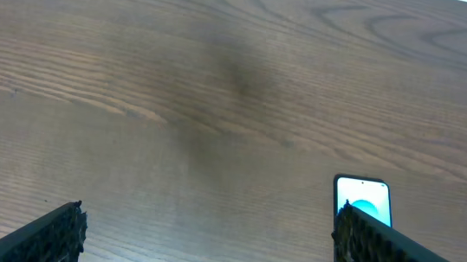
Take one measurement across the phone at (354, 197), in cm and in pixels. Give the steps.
Actual size ≈ 7.7 cm
Edges: (334, 195), (390, 203)
Size in the image = sqrt((390 - 334)^2 + (203 - 195)^2) = 57 px
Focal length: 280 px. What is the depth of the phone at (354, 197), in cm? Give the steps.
Distance from the camera = focal length * actual size / size in the image = 280 * 7.7 / 57 = 37.8 cm
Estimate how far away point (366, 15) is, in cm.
49.0
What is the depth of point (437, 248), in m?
0.370
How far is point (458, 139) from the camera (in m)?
0.426
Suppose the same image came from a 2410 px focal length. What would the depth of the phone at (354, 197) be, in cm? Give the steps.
Distance from the camera = focal length * actual size / size in the image = 2410 * 7.7 / 57 = 325.6 cm
